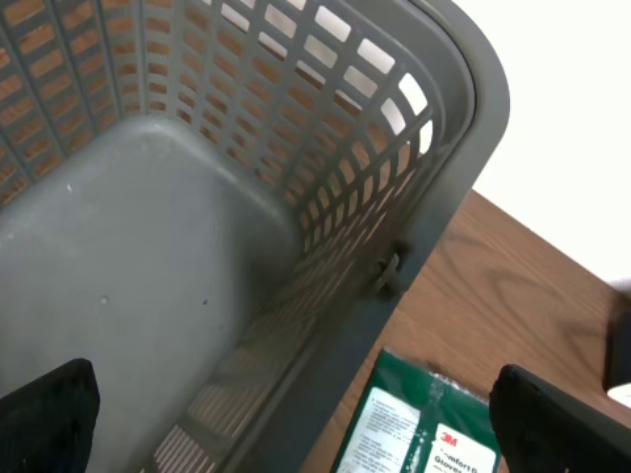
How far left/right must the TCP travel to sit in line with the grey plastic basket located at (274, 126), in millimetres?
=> left: 20
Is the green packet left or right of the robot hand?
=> right
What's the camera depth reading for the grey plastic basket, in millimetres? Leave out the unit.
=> 377
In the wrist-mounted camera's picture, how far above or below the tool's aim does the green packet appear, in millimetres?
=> down: 268
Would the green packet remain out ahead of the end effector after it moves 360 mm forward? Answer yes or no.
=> no
